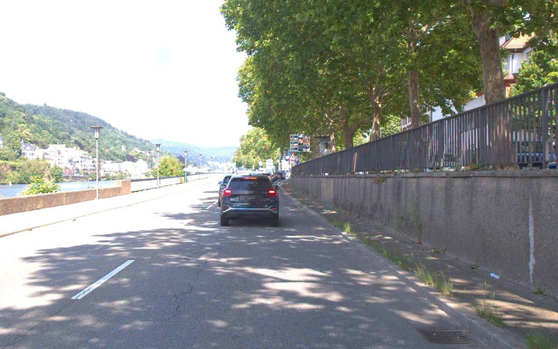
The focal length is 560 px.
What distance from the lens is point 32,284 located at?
772 centimetres

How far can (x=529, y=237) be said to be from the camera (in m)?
7.25

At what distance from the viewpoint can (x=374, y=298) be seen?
713 cm

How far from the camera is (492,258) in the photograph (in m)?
8.40

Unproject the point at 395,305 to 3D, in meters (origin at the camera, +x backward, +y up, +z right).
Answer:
(-6.84, -1.53, 1.42)

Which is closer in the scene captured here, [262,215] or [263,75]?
[262,215]

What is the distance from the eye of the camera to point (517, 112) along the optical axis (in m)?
7.99

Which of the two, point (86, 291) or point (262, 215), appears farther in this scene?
point (262, 215)

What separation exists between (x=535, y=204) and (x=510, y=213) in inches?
27.0

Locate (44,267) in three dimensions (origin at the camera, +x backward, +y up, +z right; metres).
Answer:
(-9.32, -1.49, -3.96)

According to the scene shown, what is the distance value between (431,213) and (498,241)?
3.15 metres

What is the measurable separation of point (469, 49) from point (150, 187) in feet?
122

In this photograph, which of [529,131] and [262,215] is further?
[262,215]

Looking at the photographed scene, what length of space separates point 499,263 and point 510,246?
1.49ft

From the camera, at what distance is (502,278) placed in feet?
25.5

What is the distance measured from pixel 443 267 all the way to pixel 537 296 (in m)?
2.24

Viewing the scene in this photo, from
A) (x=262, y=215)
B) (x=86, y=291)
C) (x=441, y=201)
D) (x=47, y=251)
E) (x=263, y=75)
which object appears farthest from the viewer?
(x=263, y=75)

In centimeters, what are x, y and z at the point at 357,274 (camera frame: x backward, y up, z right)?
(-887, -152, 124)

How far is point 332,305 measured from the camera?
6.70m

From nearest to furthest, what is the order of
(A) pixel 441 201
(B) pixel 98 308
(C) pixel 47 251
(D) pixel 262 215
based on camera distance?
(B) pixel 98 308, (A) pixel 441 201, (C) pixel 47 251, (D) pixel 262 215

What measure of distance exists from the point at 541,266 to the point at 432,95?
33316 millimetres

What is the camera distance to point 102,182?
126 ft

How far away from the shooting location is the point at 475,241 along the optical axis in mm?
9028
